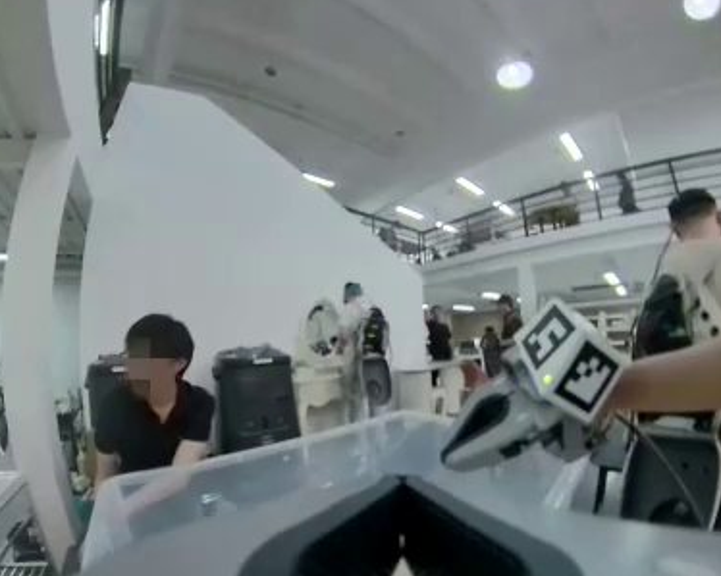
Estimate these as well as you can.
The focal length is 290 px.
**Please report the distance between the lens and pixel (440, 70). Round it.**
That's 15 feet.

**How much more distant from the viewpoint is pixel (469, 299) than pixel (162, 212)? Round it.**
Something like 14 feet.

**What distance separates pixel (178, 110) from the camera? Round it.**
Its depth is about 9 feet.

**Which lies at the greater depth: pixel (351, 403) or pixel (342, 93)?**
Pixel (342, 93) is deeper.

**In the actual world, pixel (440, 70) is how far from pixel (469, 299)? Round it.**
roughly 16 feet

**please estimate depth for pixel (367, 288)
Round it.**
About 12 feet from the camera.

